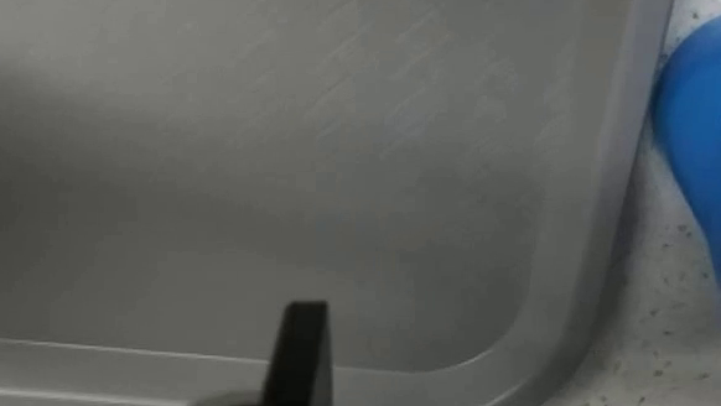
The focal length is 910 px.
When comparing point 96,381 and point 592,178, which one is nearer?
point 592,178

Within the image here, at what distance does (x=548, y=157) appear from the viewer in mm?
275

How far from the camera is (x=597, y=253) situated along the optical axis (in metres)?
0.284

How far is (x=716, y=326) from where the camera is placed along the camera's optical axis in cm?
29.6

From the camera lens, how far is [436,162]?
276 millimetres

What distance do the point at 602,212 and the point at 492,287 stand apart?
0.141ft

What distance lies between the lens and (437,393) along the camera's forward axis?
1.000 ft

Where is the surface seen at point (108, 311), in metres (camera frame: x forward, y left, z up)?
(0.298, 0.082, -0.035)

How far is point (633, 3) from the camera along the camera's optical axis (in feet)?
0.837

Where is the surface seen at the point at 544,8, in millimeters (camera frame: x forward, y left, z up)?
(258, -52, 55)

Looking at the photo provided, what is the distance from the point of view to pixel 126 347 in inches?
11.90

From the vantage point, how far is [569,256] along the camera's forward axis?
28.7 centimetres

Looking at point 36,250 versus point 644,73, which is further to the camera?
point 36,250

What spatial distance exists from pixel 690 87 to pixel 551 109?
0.142 feet

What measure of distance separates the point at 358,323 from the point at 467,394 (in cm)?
4.5

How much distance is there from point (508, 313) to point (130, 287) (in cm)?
12.3

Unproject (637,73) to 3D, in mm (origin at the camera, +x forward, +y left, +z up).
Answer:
(261, -80, 37)

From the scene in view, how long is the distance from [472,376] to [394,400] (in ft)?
0.091

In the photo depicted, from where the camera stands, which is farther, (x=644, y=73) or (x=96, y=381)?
(x=96, y=381)

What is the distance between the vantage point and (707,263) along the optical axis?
289 mm

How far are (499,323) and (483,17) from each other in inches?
3.96
